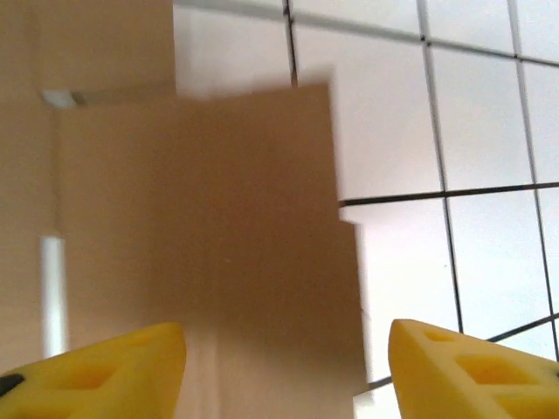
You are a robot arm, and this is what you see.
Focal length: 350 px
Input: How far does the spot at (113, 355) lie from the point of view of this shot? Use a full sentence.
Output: Relative to the camera, the spot at (113, 355) sits at a depth of 7.2 cm.
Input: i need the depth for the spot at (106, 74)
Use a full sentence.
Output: The camera is separated from the spot at (106, 74) by 14.1 cm.
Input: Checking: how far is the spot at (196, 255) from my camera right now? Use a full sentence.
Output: The estimated depth of the spot at (196, 255) from the camera is 14.8 cm.
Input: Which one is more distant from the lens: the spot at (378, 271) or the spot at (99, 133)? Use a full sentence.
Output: Of the spot at (378, 271) and the spot at (99, 133), the more distant from the viewpoint is the spot at (378, 271).
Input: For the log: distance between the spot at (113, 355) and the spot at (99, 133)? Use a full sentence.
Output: Taking depth into account, the spot at (113, 355) and the spot at (99, 133) are 9.9 cm apart.
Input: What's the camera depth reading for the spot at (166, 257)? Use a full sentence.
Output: The depth at the spot at (166, 257) is 14.4 cm.
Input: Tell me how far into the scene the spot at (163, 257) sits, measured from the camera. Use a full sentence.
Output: Seen from the camera, the spot at (163, 257) lies at a depth of 14.4 cm.
